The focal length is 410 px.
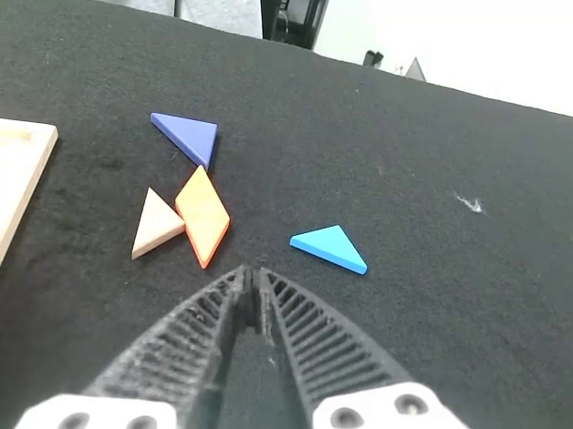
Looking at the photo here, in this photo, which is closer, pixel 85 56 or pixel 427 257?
pixel 427 257

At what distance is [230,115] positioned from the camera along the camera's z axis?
1.091 feet

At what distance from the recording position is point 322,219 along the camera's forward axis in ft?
0.91

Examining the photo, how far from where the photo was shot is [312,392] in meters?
0.09

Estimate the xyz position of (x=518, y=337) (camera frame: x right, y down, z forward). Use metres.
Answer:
(0.141, 0.075, 0.255)

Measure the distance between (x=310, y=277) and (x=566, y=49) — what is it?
0.78 m

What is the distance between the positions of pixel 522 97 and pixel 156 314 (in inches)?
33.91

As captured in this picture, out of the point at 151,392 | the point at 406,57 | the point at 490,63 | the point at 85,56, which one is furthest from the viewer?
the point at 406,57

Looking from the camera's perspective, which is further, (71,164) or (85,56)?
(85,56)

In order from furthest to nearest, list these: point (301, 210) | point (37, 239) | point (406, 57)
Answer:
1. point (406, 57)
2. point (301, 210)
3. point (37, 239)

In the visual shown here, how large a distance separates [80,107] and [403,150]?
0.26 m

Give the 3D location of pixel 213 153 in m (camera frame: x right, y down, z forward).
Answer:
(-0.052, -0.044, 0.298)

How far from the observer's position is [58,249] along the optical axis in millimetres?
218

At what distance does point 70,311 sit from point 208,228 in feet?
0.27

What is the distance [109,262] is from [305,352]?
0.516ft

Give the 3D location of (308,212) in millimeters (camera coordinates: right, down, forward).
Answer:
(15, -1, 277)

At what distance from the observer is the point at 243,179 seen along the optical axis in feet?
0.93

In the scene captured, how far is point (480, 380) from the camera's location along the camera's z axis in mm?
228

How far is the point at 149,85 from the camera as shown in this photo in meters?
0.33

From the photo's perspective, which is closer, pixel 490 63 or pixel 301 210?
pixel 301 210

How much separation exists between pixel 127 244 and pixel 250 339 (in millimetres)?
86

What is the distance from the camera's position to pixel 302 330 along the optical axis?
10.2cm

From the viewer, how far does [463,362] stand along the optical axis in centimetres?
23.4
